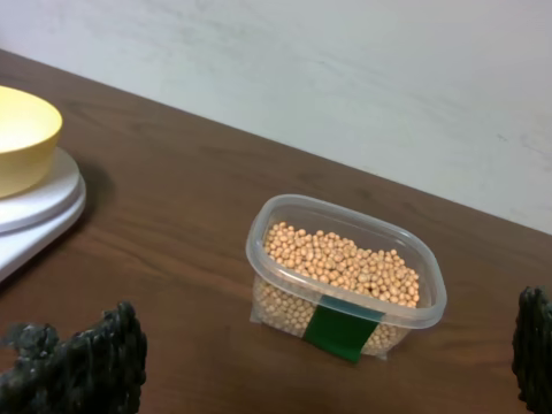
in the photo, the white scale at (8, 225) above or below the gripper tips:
above
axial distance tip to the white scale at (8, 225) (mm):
159
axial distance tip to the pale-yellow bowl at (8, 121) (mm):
240
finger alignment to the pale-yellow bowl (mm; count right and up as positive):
-266, +6
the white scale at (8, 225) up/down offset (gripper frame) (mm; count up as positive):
-51
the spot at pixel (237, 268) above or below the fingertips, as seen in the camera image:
above
